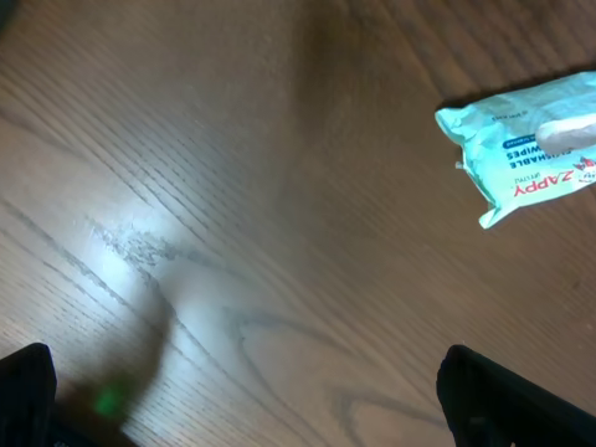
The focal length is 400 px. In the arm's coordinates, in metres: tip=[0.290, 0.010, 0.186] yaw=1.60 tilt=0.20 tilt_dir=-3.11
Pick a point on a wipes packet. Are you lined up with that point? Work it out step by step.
Wipes packet: at (546, 137)
Spot straight below the gripper: (244, 201)
Offset right in the picture ≈ 0.180 m
Offset up in the picture ≈ 0.048 m
Picture right, in the arm's axes = (cos(yaw), sin(yaw)) = (cos(1.60), sin(1.60)) = (-0.029, 1.000)
Picture up, in the arm's axes = (-sin(yaw), cos(yaw)) = (-1.000, -0.029)
Move = offset right × picture right + offset up × picture up = 0.180 × (-0.029, 1.000) + 0.048 × (-1.000, -0.029) = (-0.053, 0.179) m
New position = tip + move = (0.290, 0.010) + (-0.053, 0.179) = (0.237, 0.189) m
Distance to move = √((-0.053)² + 0.179²) = 0.187 m
Lined up (within 0.02 m)? 0.187 ≥ 0.02, so no
